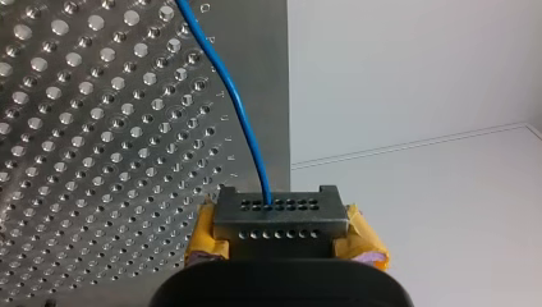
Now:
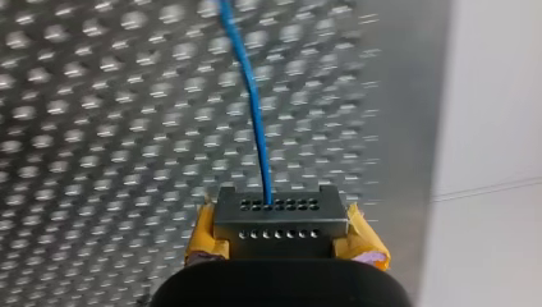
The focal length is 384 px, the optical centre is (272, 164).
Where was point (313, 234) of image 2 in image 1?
moved
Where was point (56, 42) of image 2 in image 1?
out of view
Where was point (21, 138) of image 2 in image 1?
out of view
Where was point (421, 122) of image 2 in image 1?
[261, 23]
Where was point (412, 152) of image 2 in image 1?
[258, 60]
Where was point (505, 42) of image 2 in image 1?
out of view
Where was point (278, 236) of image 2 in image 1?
moved
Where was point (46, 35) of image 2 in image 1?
out of view
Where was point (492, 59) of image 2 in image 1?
out of view
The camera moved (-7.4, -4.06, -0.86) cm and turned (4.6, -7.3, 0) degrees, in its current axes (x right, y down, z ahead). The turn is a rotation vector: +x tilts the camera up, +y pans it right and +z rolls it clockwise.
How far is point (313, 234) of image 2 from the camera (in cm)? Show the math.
In image 1: it moved, so can't triangulate
Estimated depth ≈ 12.2 cm
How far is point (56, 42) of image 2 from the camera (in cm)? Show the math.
In image 1: out of view, so can't triangulate
Estimated depth ≈ 20.1 cm
